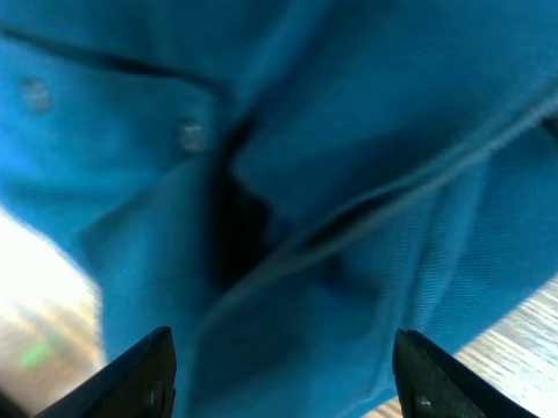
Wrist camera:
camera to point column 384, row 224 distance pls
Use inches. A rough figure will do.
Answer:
5 inches
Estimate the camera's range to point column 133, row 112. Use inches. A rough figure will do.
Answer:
5 inches
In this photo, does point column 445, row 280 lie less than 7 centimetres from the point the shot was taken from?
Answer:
no
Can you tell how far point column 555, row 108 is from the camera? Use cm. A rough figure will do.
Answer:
12 centimetres
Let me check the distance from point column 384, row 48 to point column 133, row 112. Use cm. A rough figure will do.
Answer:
9 centimetres
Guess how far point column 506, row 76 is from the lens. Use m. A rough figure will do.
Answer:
0.10 metres
